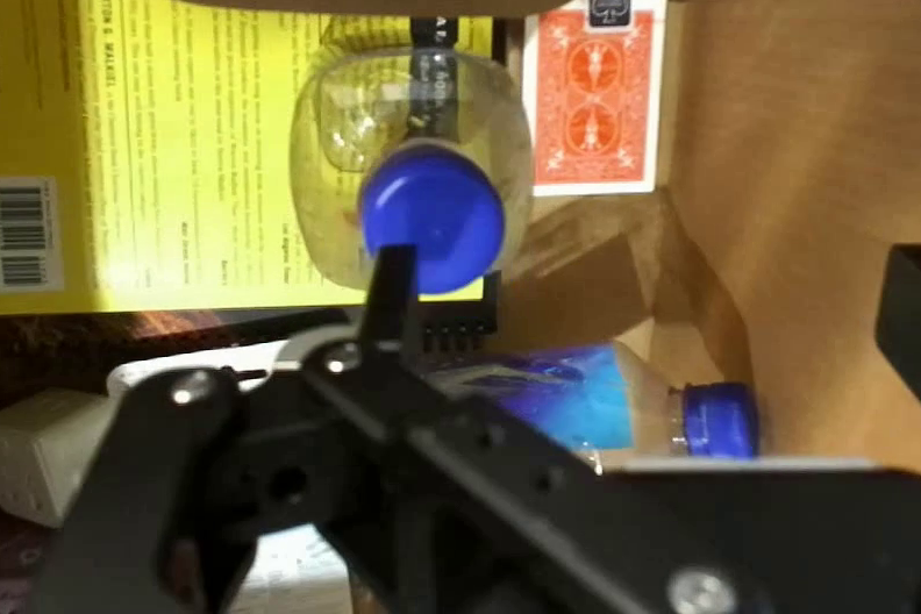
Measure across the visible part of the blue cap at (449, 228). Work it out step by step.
True size ≈ 3.2 cm
Opposite edges: (372, 173), (494, 260)
Apparent size = √((494 - 372)² + (260 - 173)²) = 150 px
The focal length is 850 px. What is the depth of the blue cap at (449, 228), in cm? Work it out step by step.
Depth = focal length × true size / apparent size = 850 × 3.2 / 150 = 18.1 cm
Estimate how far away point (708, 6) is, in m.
0.38
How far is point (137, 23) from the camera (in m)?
0.32
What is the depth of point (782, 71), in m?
0.32
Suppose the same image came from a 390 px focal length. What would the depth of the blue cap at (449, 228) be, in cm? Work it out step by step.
Depth = focal length × true size / apparent size = 390 × 3.2 / 150 = 8.3 cm
